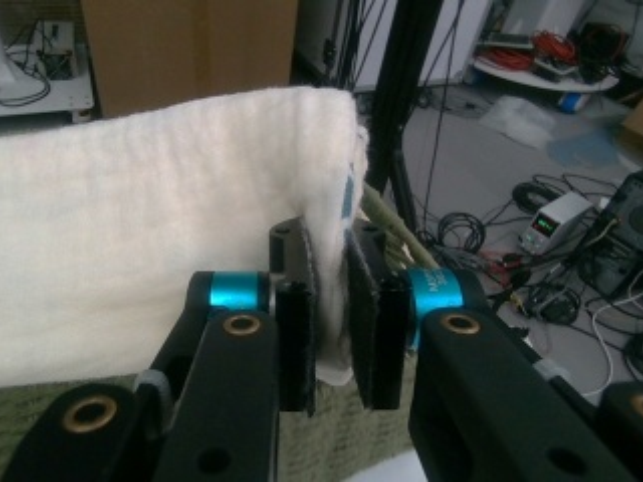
Find how much deeper the floor seen at <475, 159> is than the spot at pixel <607, 320> in this image.
A. 2.0 ft B. 3.0 ft
A
Estimate the distance between the camera and the spot at pixel <376, 161>.
A. 6.5 ft B. 4.4 ft
B
whats closer to the camera the spot at pixel <581, 41> or the spot at pixel <473, 179>
A. the spot at pixel <581, 41> B. the spot at pixel <473, 179>
B
how far is the spot at pixel <435, 219> from the floor seen at <475, 159> in real life
A. 0.8 ft B. 1.7 ft
B
Next, the distance between the spot at pixel <607, 320> and the spot at pixel <581, 41>.
A. 3.4 ft B. 22.0 ft C. 6.3 ft D. 11.8 ft
C
How far away does the spot at pixel <248, 199> sit from the point where this was shot?
A. 0.2 ft B. 0.4 ft
B
I need to know if the spot at pixel <167, 185> is closer than 0.2 ft to the camera.
A. Yes B. No
B
